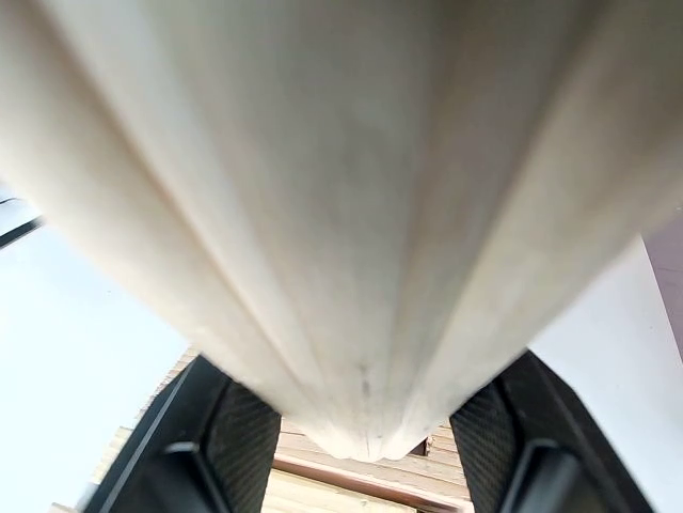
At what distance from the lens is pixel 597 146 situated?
0.054 meters

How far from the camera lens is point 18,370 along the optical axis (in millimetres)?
318

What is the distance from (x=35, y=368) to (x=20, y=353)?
4.0 cm

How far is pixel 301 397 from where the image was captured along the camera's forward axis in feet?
0.201

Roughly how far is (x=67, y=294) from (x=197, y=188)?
0.487m

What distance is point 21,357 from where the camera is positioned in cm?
33.1

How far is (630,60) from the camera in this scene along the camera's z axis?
51mm

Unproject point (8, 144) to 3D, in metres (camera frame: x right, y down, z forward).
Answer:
(-0.066, -0.025, 0.060)

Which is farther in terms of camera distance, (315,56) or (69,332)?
(69,332)

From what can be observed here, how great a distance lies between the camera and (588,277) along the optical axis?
2.54 inches

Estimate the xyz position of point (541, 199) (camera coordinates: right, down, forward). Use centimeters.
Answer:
(2.9, -1.2, 5.0)

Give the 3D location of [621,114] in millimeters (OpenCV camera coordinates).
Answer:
(45, -27, 54)

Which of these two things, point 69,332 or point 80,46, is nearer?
point 80,46

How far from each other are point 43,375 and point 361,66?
0.419 meters

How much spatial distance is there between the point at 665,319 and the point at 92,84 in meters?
0.367

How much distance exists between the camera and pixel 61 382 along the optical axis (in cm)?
30.0

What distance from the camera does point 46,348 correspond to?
335 millimetres

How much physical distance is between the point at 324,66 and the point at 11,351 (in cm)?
48.0

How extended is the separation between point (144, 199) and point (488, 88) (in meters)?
0.053

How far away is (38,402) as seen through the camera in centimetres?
28.5

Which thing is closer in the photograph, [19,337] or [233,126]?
[233,126]
